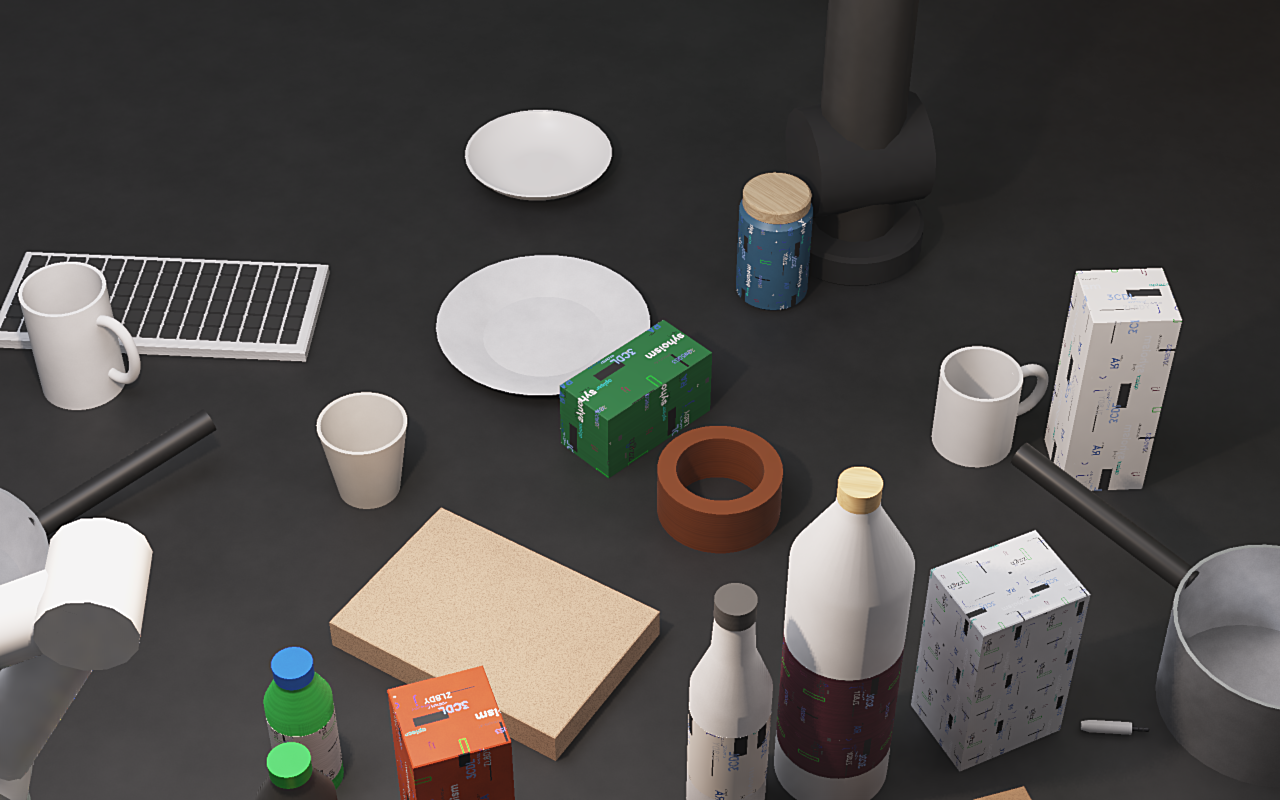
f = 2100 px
Q1. How far does the box seen at (x=635, y=398) lie from the point of view of this shot, in m? Number only.
A1. 1.8

Q2. How far does pixel (x=725, y=528) lie from the point of view of this shot, in m? Number only.
A2. 1.8

Q3. How far does the plate seen at (x=538, y=321) lie from the point of view of this shot, in m? Number only.
A3. 2.0

Q4. How far does pixel (x=1017, y=381) lie from the point of view of this shot, in m? Number only.
A4. 1.9

Q5. How far does pixel (x=1184, y=310) lie from the point of view of this shot, in m? Number only.
A5. 2.0

Q6. How far does pixel (x=789, y=417) lie from the point of view of this shot, in m? Number only.
A6. 1.9

Q7. Estimate the real-world distance between pixel (x=515, y=157) and the box seen at (x=635, y=398). Give it in m. Number only.
A7. 0.5

